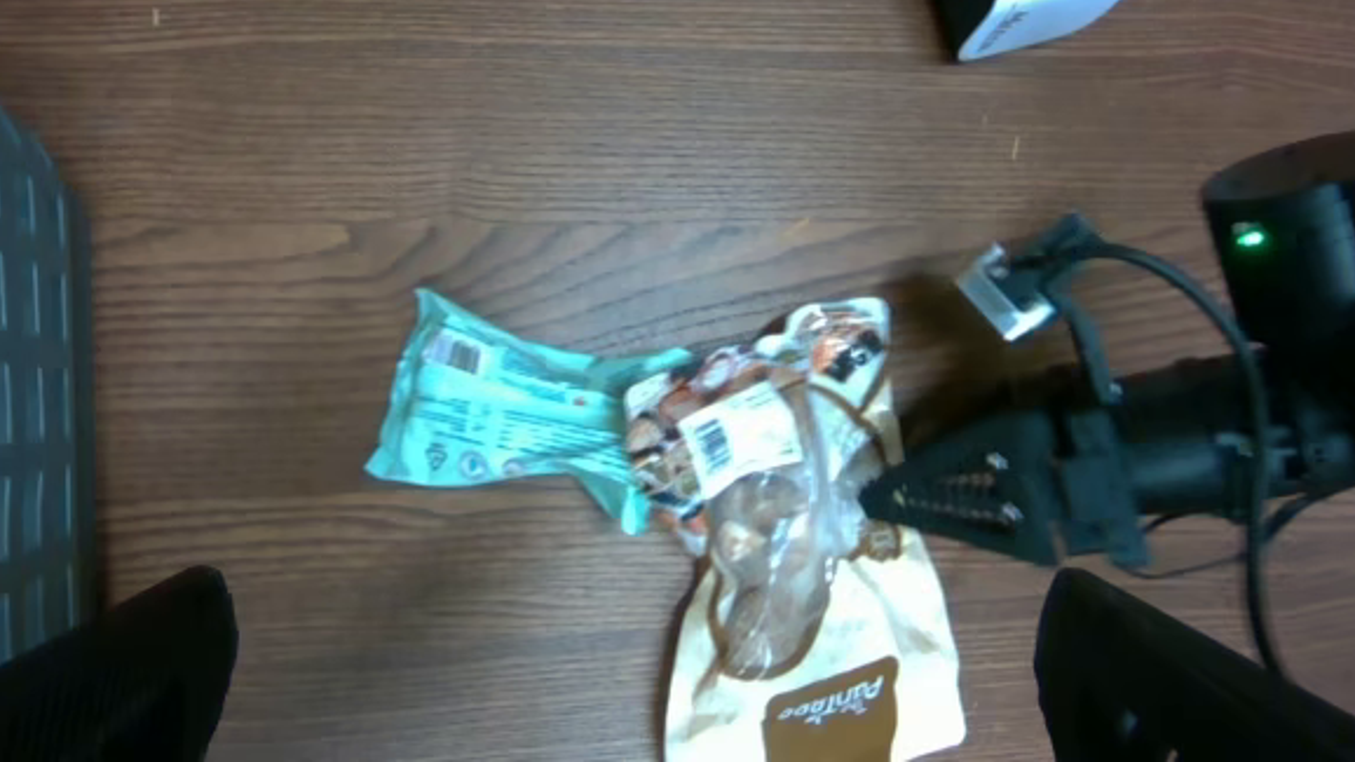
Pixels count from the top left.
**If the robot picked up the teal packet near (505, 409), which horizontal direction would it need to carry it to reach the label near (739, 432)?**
right

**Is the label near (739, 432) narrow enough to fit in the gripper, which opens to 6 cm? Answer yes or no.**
yes

